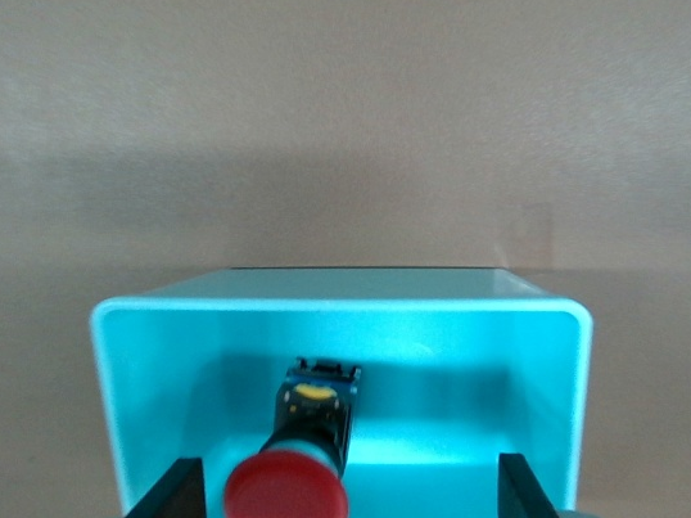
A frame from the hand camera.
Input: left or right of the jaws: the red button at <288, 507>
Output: left
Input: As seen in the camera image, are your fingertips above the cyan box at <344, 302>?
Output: no
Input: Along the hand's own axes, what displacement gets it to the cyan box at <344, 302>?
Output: left by 0.2cm, then up by 5.6cm, then back by 0.8cm
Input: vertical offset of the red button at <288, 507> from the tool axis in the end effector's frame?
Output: down by 0.7cm
